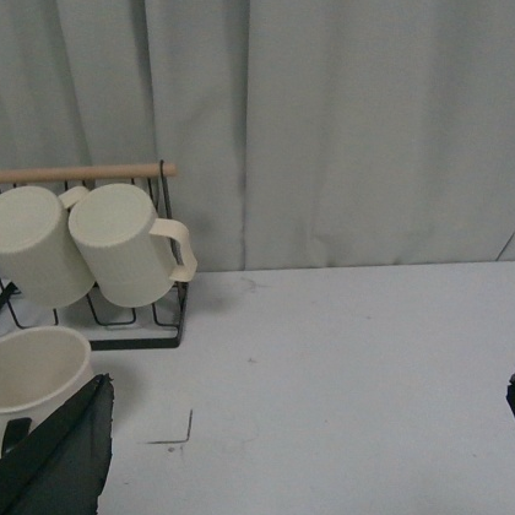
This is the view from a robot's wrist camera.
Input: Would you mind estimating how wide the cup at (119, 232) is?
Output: about 8.4 centimetres
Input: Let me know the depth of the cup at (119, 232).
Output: about 41.0 centimetres
